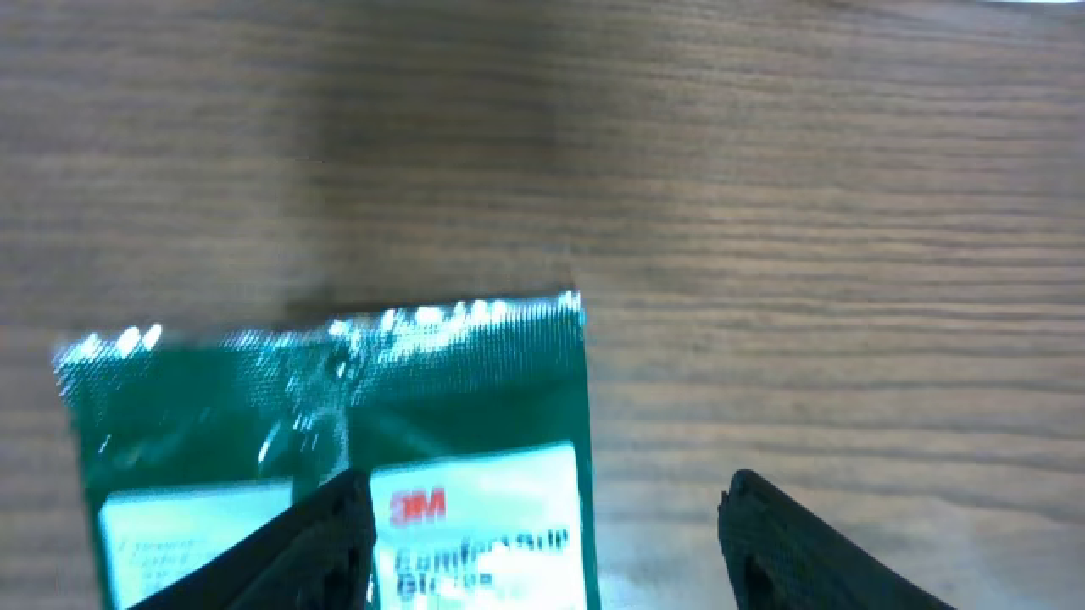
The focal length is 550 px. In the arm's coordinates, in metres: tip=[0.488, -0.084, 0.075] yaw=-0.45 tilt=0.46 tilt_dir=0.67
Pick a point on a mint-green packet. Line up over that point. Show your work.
Mint-green packet: pixel (428, 395)
Spot straight below the gripper: (494, 411)
Offset right in the picture ≈ -0.018 m
Offset up in the picture ≈ 0.005 m
Picture right, in the arm's axes = (cos(yaw), sin(yaw)) = (cos(-0.45), sin(-0.45)) = (0.900, -0.435)
Picture up, in the arm's axes = (-sin(yaw), cos(yaw)) = (0.435, 0.900)
Move = offset right · picture right + offset up · picture up = -0.018 · (0.900, -0.435) + 0.005 · (0.435, 0.900) = (-0.014, 0.012) m
Target = tip + move = (0.488, -0.084) + (-0.014, 0.012) = (0.474, -0.072) m
Distance to move = √((-0.014)² + 0.012²) = 0.018 m
Lined up to begin with (within 0.02 m)? 0.018 < 0.02, so yes
